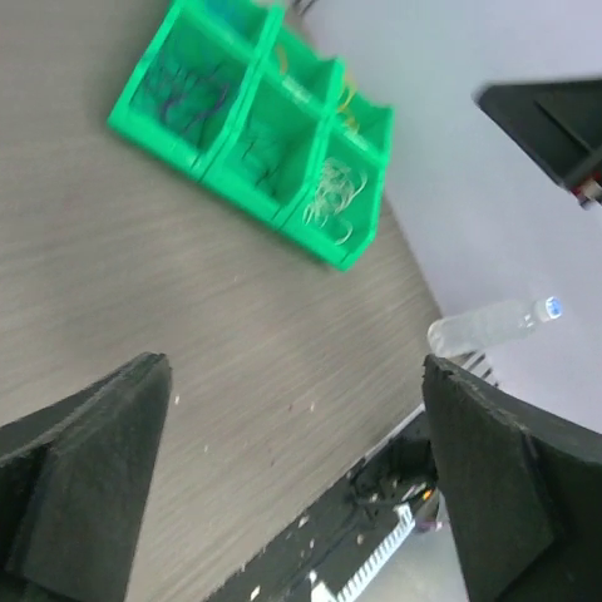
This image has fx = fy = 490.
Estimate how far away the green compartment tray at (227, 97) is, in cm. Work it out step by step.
Real size: about 36.2 cm
Edge pixels: (152, 41), (382, 184)
Apparent size = sqrt((382 - 152)^2 + (184 - 41)^2) = 271 px
Distance from the camera = focal length * real size / apparent size = 490 * 36.2 / 271 = 65.5 cm
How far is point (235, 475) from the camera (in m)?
0.548
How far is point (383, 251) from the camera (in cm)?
82.4
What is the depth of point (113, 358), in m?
0.501
